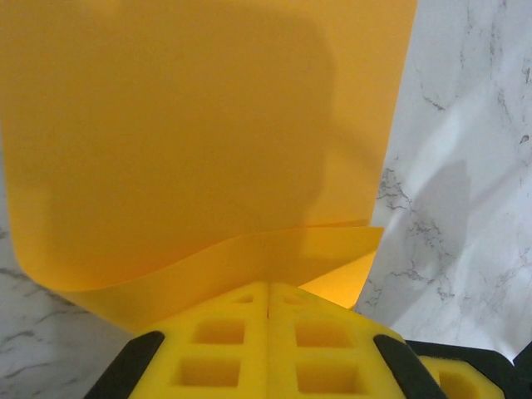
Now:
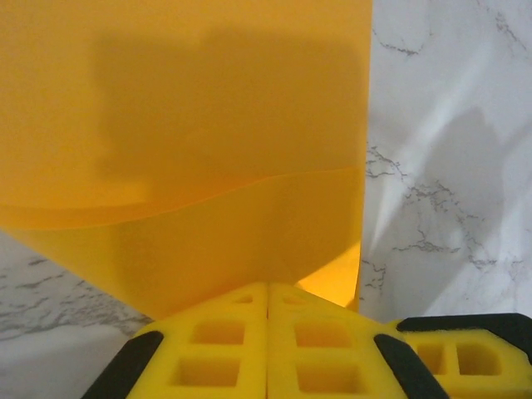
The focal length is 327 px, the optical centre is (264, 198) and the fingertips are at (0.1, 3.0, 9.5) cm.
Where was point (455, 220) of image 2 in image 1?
[436, 256]
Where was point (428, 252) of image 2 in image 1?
[413, 279]
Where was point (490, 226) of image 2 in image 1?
[456, 264]
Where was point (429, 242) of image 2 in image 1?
[415, 271]
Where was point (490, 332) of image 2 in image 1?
[471, 365]
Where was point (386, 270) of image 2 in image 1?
[382, 291]
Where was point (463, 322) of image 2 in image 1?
[447, 352]
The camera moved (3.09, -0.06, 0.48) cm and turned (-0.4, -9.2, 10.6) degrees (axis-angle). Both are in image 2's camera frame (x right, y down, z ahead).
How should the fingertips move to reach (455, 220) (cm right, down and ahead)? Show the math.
Match in image 1: (436, 256)
Lens distortion: small
Without the rotation = (436, 256) rotated by (0.4, 9.2, -10.6) degrees = (518, 219)
Shift in x = 518 − 455 = 63 px
Pixels from centre = 518 − 264 = 254 px
Depth = (focal length × move right − pixels from centre × move ahead) / shift = (327 × 3.09 − 254 × 0.48) / 63 = (1010.43 − 121.92) / 63 = 888.51 / 63 = 14.1 cm
Right of the camera = (x − centre x) × depth / focal length = (455 − 264) × 14.1 / 327 = 8.2 cm
Down from the camera = (y − centre y) × depth / focal length = (220 − 198) × 14.1 / 327 = 0.9 cm
From the fingertips = (right, down, depth) − fingertips = (8.2, 0.9, 14.1) − (0.1, 3.0, 9.5) = (8.1, -2.1, 4.6) cm
Between the fingers? no
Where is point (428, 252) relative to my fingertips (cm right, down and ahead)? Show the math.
Match in image 1: (413, 279)
Lens distortion: small
Without the rotation = (413, 279) rotated by (0.4, 9.2, -10.6) degrees = (495, 248)
Shift in x = 495 − 428 = 67 px
Pixels from centre = 495 − 264 = 231 px
Depth = (focal length × move right − pixels from centre × move ahead) / shift = (327 × 3.09 − 231 × 0.48) / 67 = (1010.43 − 110.88) / 67 = 899.55 / 67 = 13.4 cm
Right of the camera = (x − centre x) × depth / focal length = (428 − 264) × 13.4 / 327 = 6.7 cm
Down from the camera = (y − centre y) × depth / focal length = (252 − 198) × 13.4 / 327 = 2.2 cm
From the fingertips = (right, down, depth) − fingertips = (6.7, 2.2, 13.4) − (0.1, 3.0, 9.5) = (6.6, -0.8, 3.9) cm
Between the fingers? no
